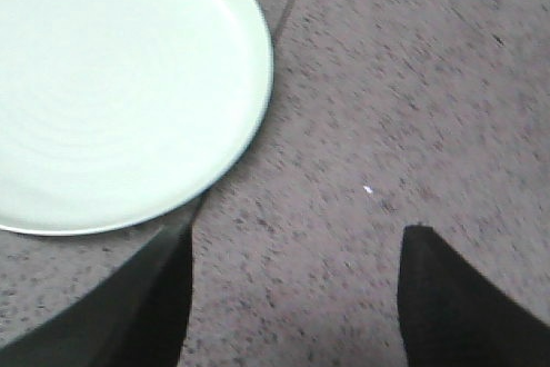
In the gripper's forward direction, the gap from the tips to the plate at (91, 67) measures 0.17 meters.
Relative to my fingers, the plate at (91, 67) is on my left.
